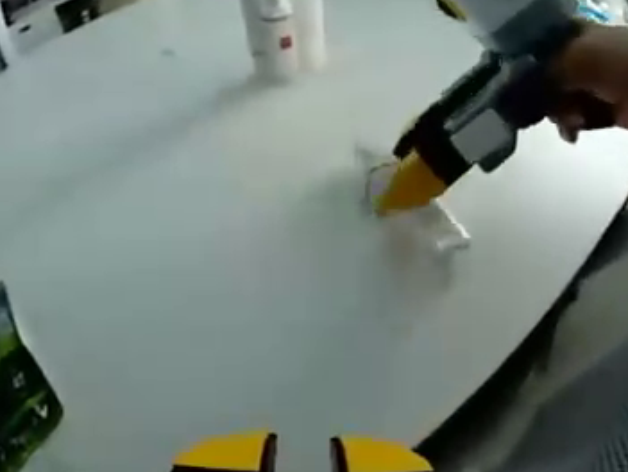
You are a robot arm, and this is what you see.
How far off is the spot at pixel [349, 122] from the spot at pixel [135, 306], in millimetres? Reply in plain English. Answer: They're about 243 mm apart.
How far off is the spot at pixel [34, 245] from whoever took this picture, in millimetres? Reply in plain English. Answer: Somewhere near 269 mm.
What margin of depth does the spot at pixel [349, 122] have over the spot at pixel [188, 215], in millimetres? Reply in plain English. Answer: About 66 mm further away.
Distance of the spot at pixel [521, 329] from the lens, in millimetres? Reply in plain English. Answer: 204 mm, roughly.
